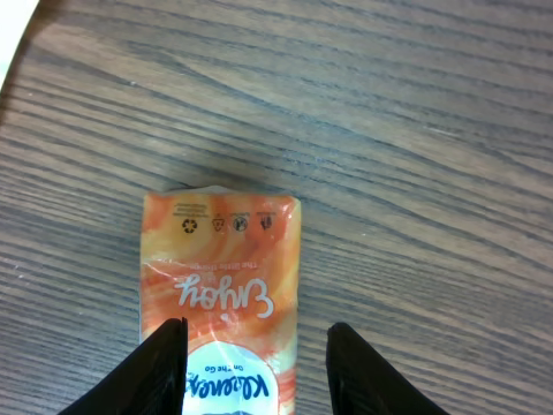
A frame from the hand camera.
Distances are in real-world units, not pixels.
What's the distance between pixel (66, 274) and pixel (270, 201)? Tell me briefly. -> approx 8.7 cm
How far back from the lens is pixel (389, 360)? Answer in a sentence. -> The camera is 15.4 cm from pixel (389, 360).
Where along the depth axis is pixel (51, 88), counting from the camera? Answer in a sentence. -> It's 13.7 cm away.
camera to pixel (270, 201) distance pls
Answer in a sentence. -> It's about 11.9 cm away.
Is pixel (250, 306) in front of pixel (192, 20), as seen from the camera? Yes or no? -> Yes.
